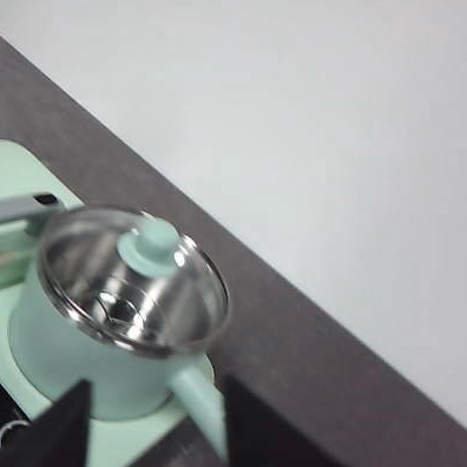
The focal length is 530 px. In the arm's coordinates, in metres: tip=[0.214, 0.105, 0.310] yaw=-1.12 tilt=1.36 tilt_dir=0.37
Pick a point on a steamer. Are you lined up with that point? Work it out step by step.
Steamer: at (64, 341)
Spot straight below the gripper: below the image
Gap right in the image ≈ 0.001 m
Gap up in the image ≈ 0.187 m
Image right, in the arm's axes = (cos(yaw), sin(yaw)) = (cos(-1.12), sin(-1.12)) = (0.436, -0.900)
Image up, in the arm's axes = (-sin(yaw), cos(yaw)) = (0.900, 0.436)
Move = gap right × image right + gap up × image up = 0.001 × (0.436, -0.900) + 0.187 × (0.900, 0.436) = (0.169, 0.081) m
New position = tip + move = (0.214, 0.105) + (0.169, 0.081) = (0.383, 0.186) m
Distance to move = √(0.169² + 0.081²) = 0.187 m
Lined up (within 0.02 m)? 0.187 ≥ 0.02, so no
